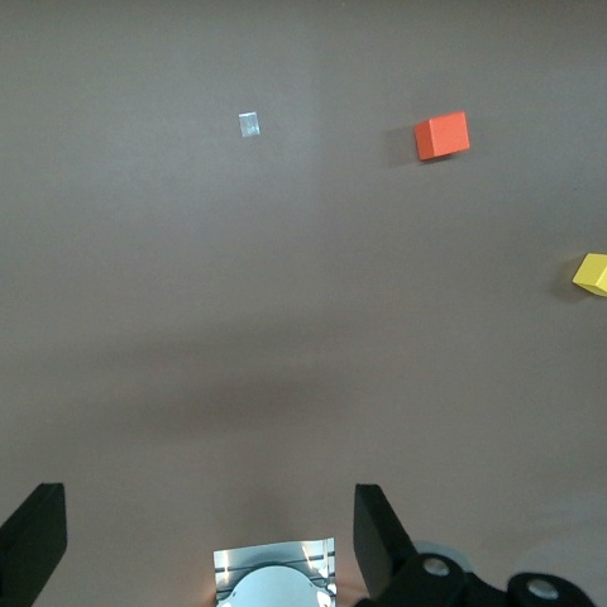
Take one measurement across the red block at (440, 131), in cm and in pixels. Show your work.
Physical size ≈ 5.0 cm
Edge pixels: (437, 116), (446, 154)
Size in pixels = √((446 − 437)² + (154 − 116)²) = 39 px
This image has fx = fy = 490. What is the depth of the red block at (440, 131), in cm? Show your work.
Distance = focal length × physical size ÷ size in pixels = 490 × 5.0 ÷ 39 = 62.8 cm
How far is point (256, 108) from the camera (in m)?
0.65
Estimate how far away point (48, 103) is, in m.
0.63
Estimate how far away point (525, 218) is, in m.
0.71
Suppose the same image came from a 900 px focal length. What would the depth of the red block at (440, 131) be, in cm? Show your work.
Distance = focal length × physical size ÷ size in pixels = 900 × 5.0 ÷ 39 = 115.4 cm
